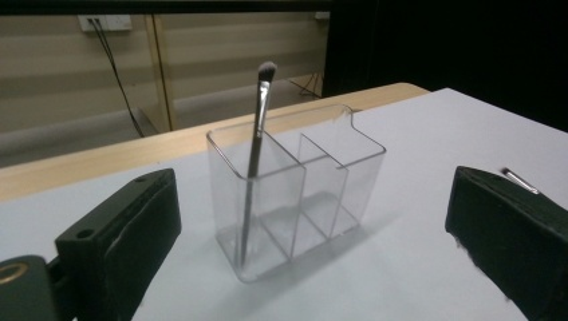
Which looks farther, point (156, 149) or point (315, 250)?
point (156, 149)

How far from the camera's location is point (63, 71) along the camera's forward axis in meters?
1.099

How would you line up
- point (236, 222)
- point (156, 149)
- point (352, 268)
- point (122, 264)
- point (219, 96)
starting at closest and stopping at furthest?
point (122, 264) → point (236, 222) → point (352, 268) → point (156, 149) → point (219, 96)

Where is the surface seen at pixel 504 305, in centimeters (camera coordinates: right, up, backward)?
(16.8, -11.1, -22.1)

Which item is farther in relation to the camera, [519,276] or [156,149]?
[156,149]

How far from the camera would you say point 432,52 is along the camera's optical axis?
3.807ft

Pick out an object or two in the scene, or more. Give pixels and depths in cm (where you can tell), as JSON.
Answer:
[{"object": "makeup brush", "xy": [256, 138], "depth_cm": 21.1}, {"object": "clear plastic organizer", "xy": [295, 191]}]

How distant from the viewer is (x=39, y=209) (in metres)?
0.259

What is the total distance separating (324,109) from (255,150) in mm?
75

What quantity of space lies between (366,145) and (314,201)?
72mm

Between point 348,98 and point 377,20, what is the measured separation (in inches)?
39.08

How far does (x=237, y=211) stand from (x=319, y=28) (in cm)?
182.6

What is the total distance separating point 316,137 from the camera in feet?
0.843

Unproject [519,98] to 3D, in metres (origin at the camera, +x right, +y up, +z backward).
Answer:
(0.755, 0.201, -0.928)

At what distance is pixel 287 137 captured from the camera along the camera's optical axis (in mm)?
241

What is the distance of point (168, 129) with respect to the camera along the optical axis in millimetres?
1488

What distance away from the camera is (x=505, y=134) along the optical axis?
46.3 centimetres

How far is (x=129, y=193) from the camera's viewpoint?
7.2 cm
